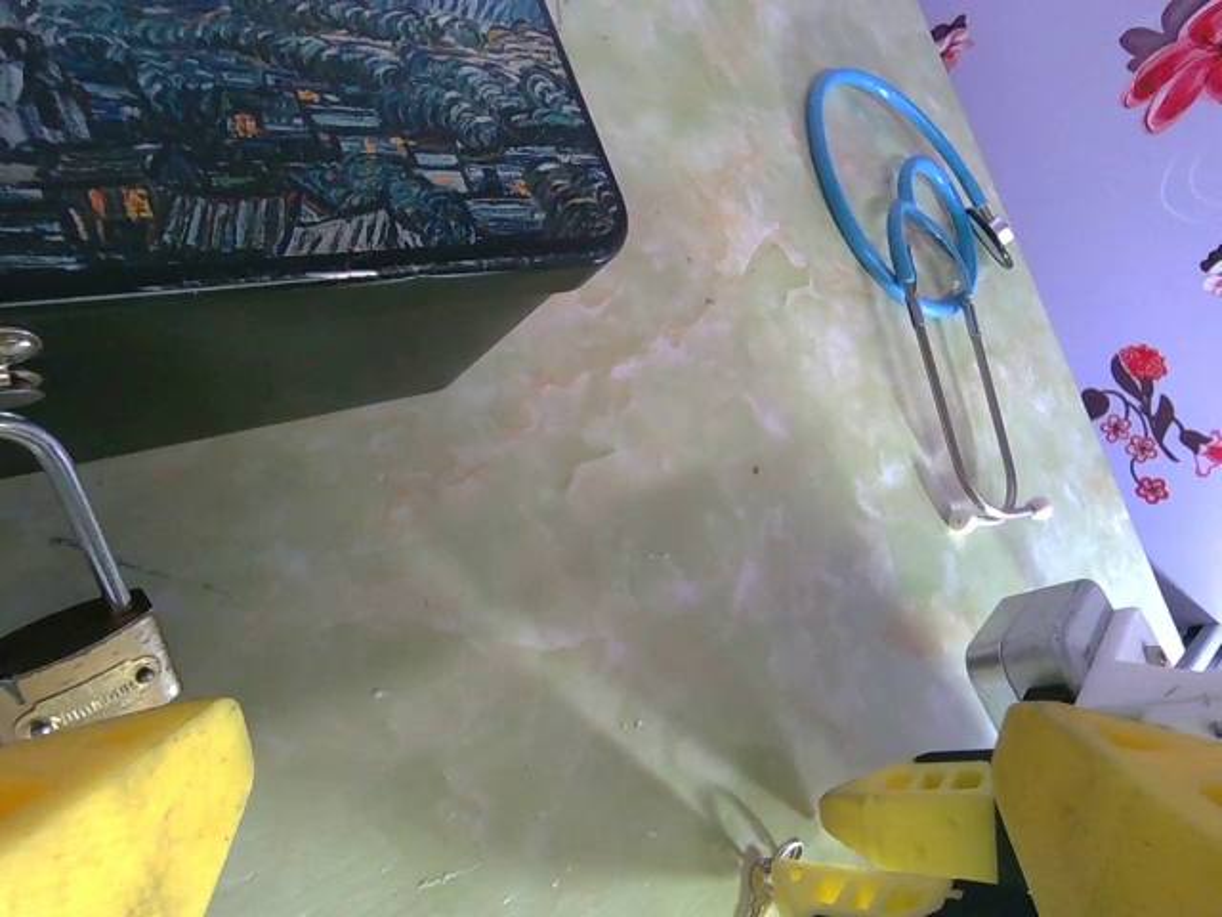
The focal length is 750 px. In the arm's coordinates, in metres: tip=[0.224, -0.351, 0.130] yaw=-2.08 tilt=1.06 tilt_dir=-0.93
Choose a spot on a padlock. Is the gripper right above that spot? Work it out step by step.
Padlock: pixel (90, 660)
Where the gripper would land: (337, 729)
Gap right in the picture ≈ -0.054 m
Gap up in the picture ≈ 0.008 m
Picture right, in the arm's axes = (cos(yaw), sin(yaw)) = (cos(-2.08), sin(-2.08)) = (-0.487, -0.873)
Picture up, in the arm's axes = (-sin(yaw), cos(yaw)) = (0.873, -0.487)
Move = gap right * picture right + gap up * picture up = -0.054 * (-0.487, -0.873) + 0.008 * (0.873, -0.487) = (0.033, 0.043) m
Goal = tip + move = (0.224, -0.351) + (0.033, 0.043) = (0.257, -0.308) m
Distance to move = sqrt(0.033^2 + 0.043^2) = 0.054 m
Lined up (within 0.02 m)? 0.054 >= 0.02, so no
